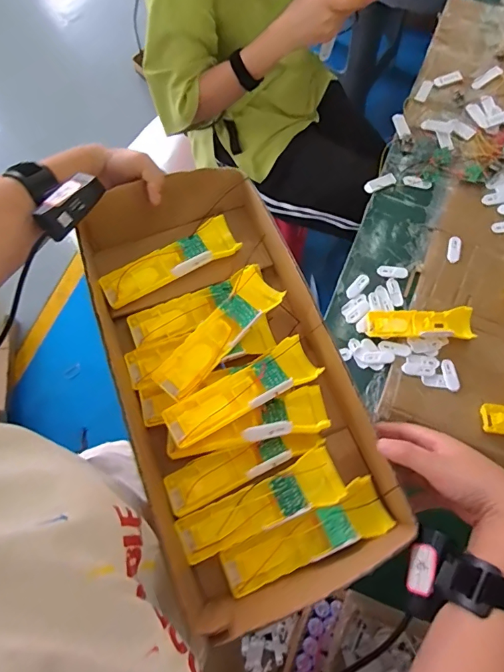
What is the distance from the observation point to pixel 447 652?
0.929ft

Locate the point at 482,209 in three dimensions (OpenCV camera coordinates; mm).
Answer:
(407, -223, 744)

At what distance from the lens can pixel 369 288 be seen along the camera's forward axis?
27.74 inches

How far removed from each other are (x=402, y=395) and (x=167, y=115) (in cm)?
68.2

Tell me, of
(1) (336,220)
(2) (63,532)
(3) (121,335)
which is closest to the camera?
(2) (63,532)

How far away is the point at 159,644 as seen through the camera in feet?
0.852

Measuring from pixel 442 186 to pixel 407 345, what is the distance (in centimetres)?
32.2

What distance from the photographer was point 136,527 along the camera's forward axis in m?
0.314

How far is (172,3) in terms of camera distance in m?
0.679

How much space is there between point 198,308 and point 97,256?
0.496 ft

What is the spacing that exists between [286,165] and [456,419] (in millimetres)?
633

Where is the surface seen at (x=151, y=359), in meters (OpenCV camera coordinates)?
(-0.110, 0.026, 0.461)

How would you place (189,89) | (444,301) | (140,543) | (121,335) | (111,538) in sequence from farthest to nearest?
(189,89)
(444,301)
(121,335)
(140,543)
(111,538)

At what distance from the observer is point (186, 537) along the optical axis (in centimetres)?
40.6

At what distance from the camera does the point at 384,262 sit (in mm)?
720

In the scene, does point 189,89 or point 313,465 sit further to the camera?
point 189,89

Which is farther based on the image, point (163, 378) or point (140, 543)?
point (163, 378)

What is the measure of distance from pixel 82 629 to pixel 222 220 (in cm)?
40.8

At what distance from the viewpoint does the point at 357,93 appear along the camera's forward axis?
165.0 cm

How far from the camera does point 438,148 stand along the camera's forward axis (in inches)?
30.75

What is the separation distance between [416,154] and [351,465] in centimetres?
62.5

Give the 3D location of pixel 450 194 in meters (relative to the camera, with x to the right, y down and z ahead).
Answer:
(0.357, -0.255, 0.757)

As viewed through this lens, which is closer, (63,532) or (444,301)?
(63,532)
